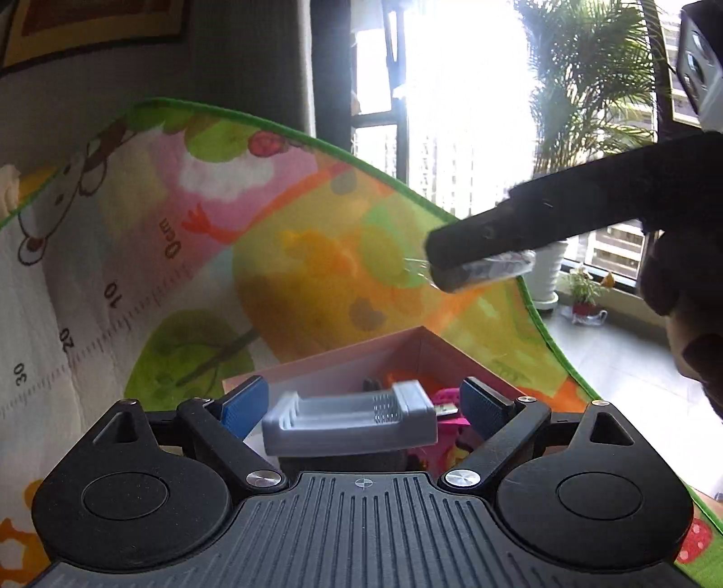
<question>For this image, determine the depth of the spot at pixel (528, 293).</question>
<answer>42.2 centimetres</answer>
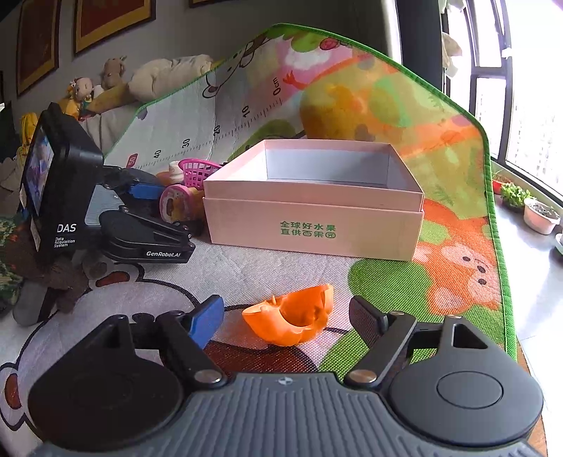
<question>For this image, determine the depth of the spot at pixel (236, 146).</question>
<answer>57.6 centimetres</answer>
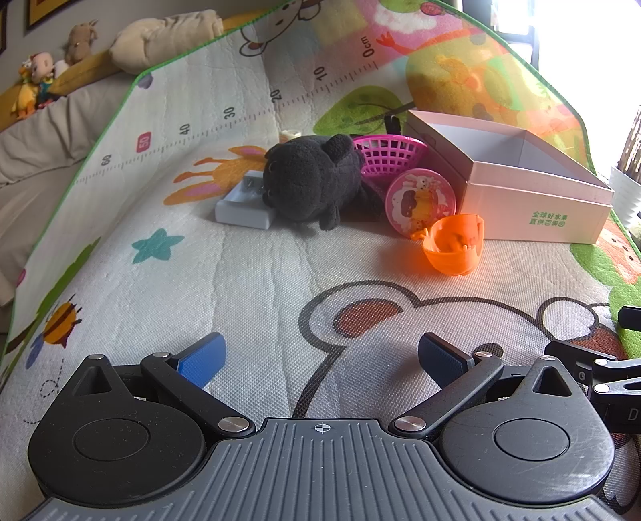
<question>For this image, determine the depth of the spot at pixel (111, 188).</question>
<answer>47.6 centimetres</answer>
